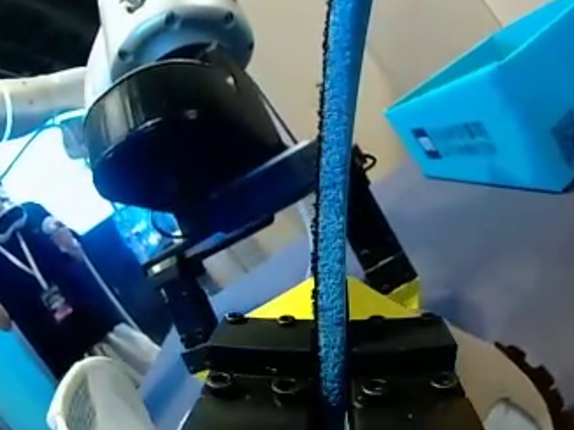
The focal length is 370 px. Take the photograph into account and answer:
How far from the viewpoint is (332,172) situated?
74mm

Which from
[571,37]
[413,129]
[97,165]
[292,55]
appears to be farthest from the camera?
[292,55]

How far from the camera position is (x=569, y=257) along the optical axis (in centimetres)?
21.7

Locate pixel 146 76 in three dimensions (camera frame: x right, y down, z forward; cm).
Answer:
(-5.2, -4.7, 11.9)

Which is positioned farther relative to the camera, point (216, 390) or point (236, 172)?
point (236, 172)

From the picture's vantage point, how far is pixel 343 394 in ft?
0.256

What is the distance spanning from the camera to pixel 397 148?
186.6 centimetres

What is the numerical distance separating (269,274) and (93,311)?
907 mm

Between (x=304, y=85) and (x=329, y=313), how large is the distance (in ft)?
5.956

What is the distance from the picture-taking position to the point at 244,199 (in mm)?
175

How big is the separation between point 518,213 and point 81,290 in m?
1.475

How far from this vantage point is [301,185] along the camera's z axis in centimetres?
17.1

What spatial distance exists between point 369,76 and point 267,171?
187.7 cm

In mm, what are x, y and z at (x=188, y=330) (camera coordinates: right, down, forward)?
(-54, 64, 189)

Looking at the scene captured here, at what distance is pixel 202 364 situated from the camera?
18.3 centimetres

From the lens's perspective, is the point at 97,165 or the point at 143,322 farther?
the point at 143,322

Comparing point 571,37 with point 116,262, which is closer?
point 571,37

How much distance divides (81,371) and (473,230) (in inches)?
14.57

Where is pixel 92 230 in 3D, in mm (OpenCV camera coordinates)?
(-1010, 123, 1735)

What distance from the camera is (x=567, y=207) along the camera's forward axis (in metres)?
0.259

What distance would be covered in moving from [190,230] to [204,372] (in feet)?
0.250

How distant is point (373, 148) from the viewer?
183.6 centimetres

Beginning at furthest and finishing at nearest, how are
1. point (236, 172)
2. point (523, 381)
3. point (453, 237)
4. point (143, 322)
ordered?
1. point (143, 322)
2. point (453, 237)
3. point (236, 172)
4. point (523, 381)
